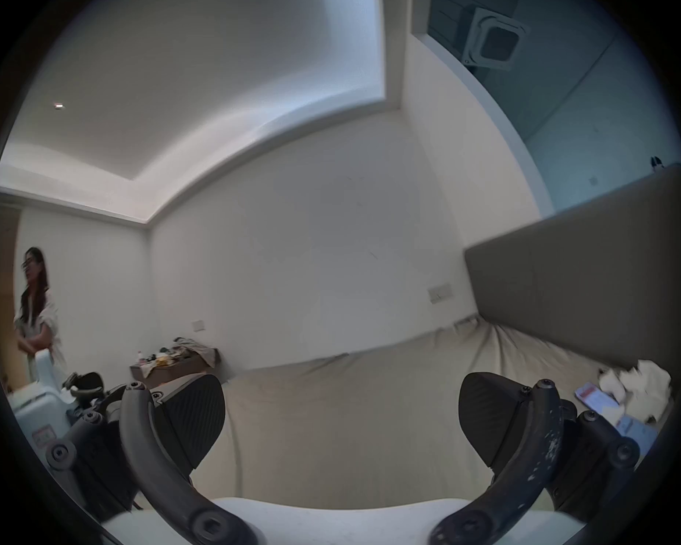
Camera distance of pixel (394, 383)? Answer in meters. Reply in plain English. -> The estimated depth of pixel (394, 383) from the camera is 0.859 m.
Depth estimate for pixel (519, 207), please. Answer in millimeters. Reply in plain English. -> From where the picture was taken, pixel (519, 207) is about 676 mm away.
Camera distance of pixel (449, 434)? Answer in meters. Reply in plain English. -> The camera sees pixel (449, 434) at a depth of 0.424 m.
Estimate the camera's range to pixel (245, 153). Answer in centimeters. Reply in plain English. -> Looking through the camera, pixel (245, 153) is about 159.6 cm away.
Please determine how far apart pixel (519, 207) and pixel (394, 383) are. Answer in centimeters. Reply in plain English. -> From pixel (519, 207) to pixel (394, 383) it is 98.9 cm.
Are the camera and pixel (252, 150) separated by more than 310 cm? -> No
